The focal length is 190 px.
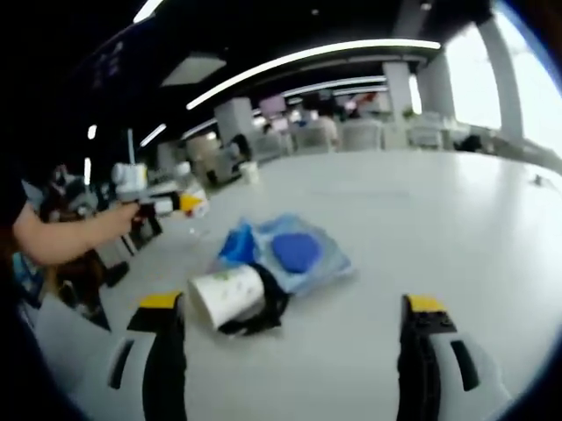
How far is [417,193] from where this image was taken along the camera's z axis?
0.403 meters

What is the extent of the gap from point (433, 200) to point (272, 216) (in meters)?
0.409

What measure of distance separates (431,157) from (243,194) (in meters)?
0.851

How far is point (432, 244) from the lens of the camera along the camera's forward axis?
0.796 feet

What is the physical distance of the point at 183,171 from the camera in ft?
1.081

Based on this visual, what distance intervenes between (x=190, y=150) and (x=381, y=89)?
6.074m

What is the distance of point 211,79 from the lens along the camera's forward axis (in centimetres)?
326.8

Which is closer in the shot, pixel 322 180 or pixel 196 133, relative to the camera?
pixel 322 180

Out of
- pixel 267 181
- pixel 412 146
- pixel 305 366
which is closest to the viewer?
pixel 305 366

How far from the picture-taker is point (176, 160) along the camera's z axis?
487.7cm

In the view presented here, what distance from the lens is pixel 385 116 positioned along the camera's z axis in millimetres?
4369

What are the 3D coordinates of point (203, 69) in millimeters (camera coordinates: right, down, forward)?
(-1528, -2570, 2314)

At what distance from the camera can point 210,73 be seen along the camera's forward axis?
2547 millimetres

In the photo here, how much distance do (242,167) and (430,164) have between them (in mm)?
792

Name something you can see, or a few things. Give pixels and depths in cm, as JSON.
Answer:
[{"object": "tipped paper cup", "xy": [226, 295], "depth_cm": 18.3}, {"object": "blue packet", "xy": [294, 253], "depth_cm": 29.4}]

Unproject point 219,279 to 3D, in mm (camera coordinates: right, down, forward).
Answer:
(-80, 75, 196)

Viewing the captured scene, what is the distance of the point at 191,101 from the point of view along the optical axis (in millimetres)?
3903

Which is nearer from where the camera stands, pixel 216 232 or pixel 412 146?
pixel 216 232
